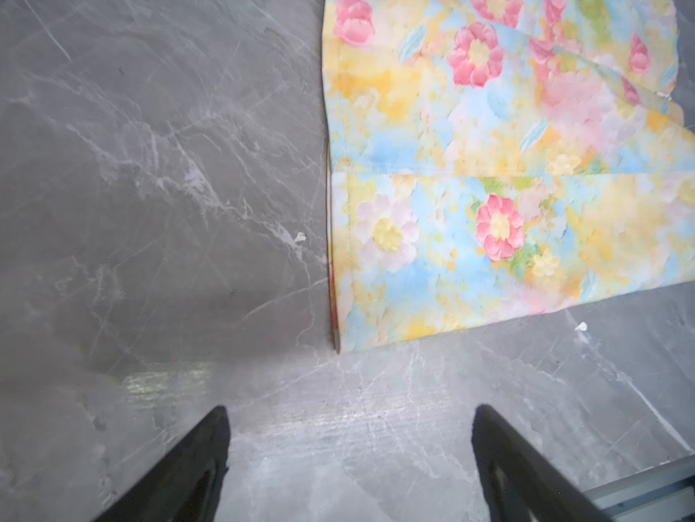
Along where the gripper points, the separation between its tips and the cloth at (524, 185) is 0.166 metres.
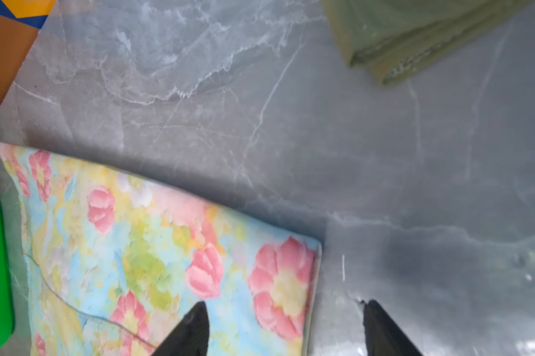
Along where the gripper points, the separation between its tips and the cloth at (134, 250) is 0.075 metres.
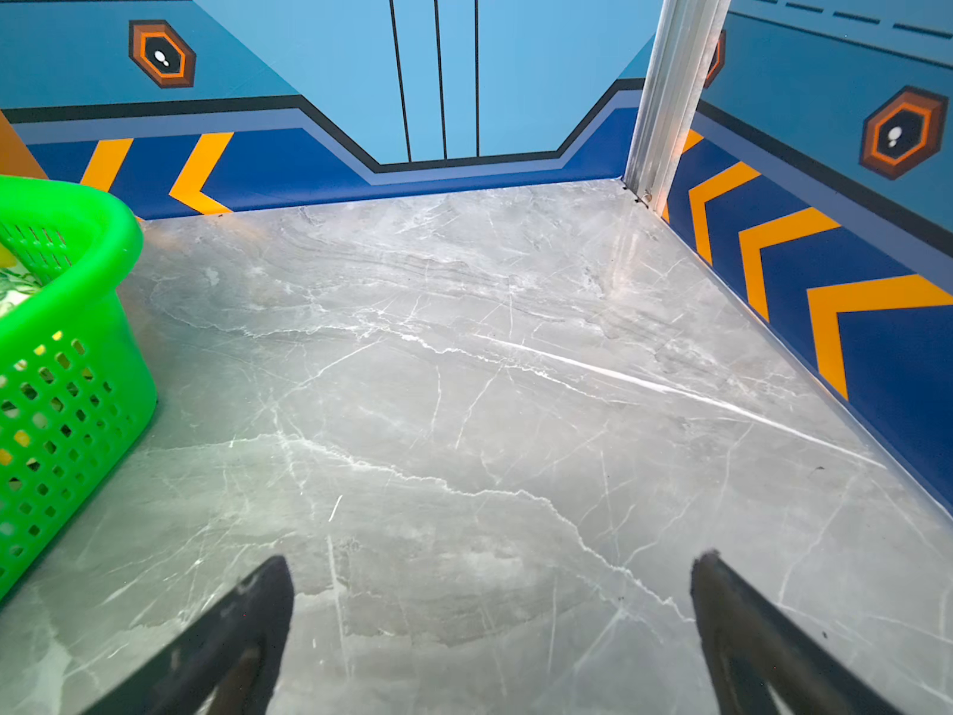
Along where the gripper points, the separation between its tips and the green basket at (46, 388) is 0.072 metres.
